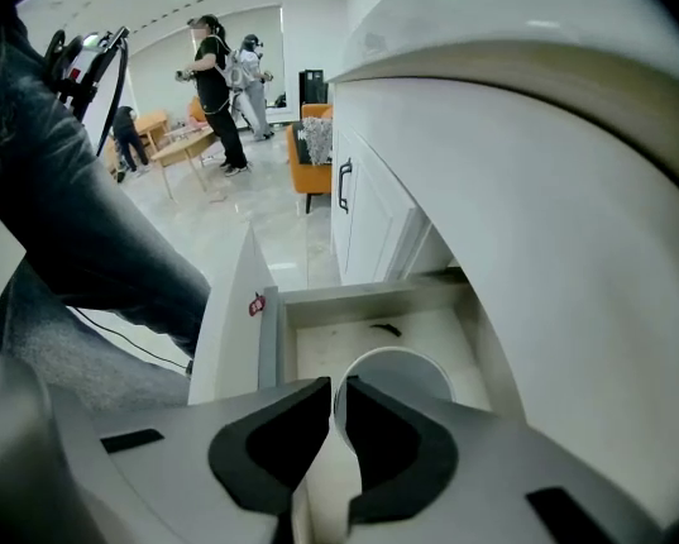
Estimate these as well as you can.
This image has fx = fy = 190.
- What's the range from the camera to the spot at pixel (221, 147)? Write numbers in words.
- two hundred thirty-nine centimetres
- Q: distance between the white round bowl seen at (412, 371) and the open white drawer seen at (263, 333)? Write numbers in words.
- eleven centimetres
- Out of the spot at pixel (333, 449) and the spot at pixel (376, 216), which is closer in?
- the spot at pixel (333, 449)
- Say how far the spot at pixel (454, 230) is from the spot at pixel (497, 168). Write numbers in words.
- five centimetres
- Is it the white round bowl seen at (412, 371) or the open white drawer seen at (263, 333) that's closer to the camera?
- the white round bowl
